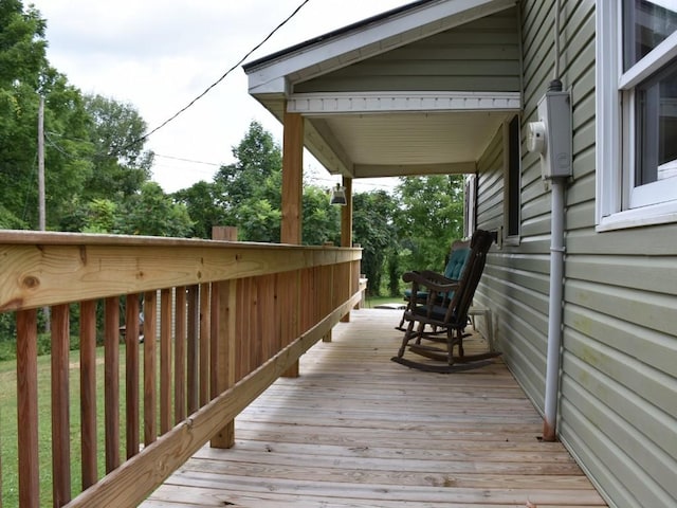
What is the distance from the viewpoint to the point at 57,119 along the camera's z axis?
54.7ft

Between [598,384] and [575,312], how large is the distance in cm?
40

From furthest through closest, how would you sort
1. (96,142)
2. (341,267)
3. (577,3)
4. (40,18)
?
(96,142) > (40,18) > (341,267) > (577,3)

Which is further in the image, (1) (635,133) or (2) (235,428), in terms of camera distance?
(2) (235,428)

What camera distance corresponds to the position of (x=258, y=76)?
11.8 feet

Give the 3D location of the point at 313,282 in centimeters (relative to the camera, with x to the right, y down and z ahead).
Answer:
(-18, 20, 377)

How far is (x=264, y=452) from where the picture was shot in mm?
2342

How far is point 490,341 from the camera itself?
4551 millimetres

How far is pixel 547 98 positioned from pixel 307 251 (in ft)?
5.54

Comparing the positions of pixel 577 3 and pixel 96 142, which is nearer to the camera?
pixel 577 3

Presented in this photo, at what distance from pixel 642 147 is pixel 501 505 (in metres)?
1.37

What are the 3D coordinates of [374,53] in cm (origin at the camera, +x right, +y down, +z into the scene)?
(26, -143, 370)

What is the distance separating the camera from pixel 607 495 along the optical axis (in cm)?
185

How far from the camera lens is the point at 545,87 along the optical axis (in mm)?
3021

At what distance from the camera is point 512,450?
2.37 meters

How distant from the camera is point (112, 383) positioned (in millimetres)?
1284

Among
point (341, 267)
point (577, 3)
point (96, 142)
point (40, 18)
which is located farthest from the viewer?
point (96, 142)

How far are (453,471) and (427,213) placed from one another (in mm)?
14358

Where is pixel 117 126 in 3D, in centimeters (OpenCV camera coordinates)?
(-1244, -719, 2925)

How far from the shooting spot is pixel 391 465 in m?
2.22

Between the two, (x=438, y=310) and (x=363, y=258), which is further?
(x=363, y=258)

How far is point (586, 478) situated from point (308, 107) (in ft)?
9.46

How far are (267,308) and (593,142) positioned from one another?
65.0 inches
